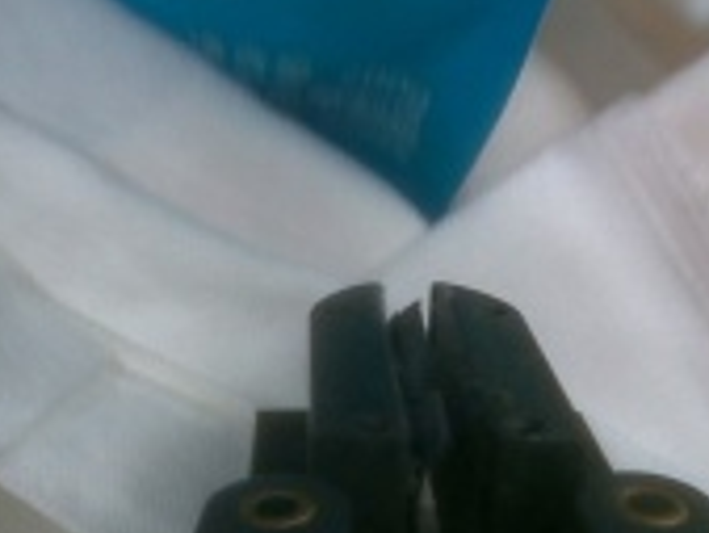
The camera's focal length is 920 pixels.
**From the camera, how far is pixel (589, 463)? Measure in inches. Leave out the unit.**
3.0

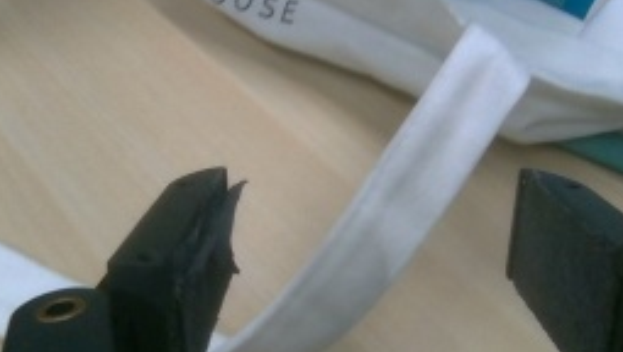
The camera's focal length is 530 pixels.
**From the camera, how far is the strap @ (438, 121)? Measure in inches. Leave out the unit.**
5.5

